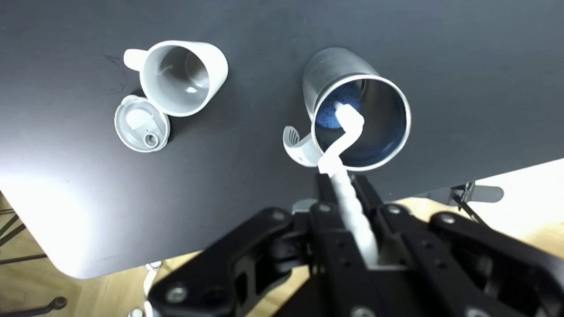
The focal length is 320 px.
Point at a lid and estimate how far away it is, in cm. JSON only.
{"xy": [142, 123], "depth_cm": 51.9}
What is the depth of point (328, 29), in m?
0.467
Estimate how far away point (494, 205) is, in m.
1.451
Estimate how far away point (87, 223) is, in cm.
61.7
